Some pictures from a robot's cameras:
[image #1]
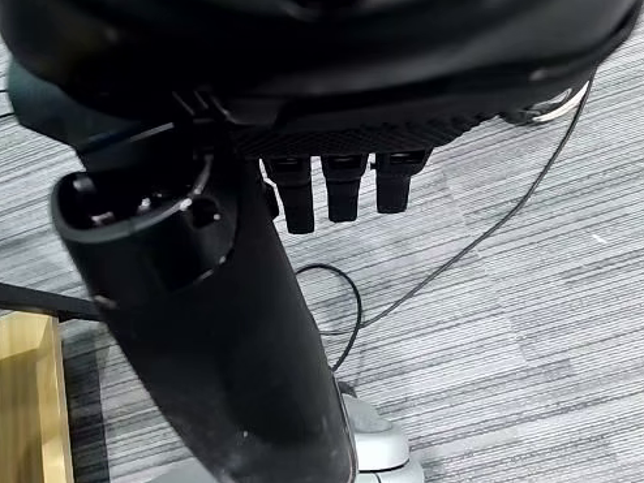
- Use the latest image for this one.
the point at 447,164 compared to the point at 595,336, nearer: the point at 595,336
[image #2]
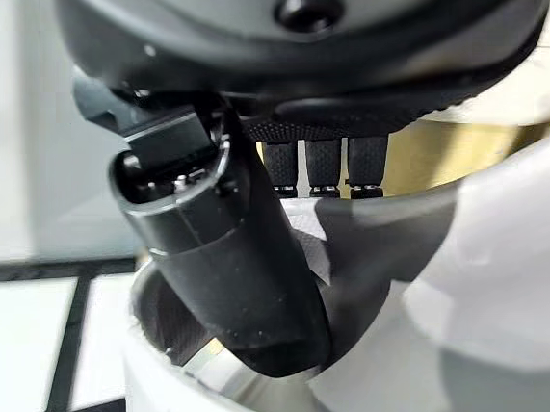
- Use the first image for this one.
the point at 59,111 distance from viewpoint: 61 millimeters
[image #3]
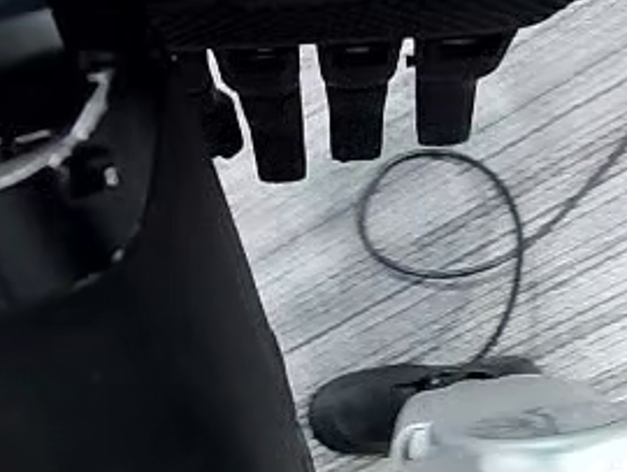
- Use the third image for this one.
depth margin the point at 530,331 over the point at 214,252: 501 millimeters
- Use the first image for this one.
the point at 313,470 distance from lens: 91 millimeters
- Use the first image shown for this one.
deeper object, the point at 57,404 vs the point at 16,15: the point at 57,404
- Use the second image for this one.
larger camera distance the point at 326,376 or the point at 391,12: the point at 326,376
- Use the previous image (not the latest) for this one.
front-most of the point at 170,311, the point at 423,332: the point at 170,311
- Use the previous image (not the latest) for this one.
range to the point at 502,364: 88 millimeters
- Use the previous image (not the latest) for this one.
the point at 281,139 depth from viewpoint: 89 millimeters
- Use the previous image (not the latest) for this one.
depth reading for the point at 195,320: 88 millimeters
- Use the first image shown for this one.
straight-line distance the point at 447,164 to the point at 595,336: 311 millimeters
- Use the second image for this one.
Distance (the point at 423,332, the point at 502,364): 24 millimeters
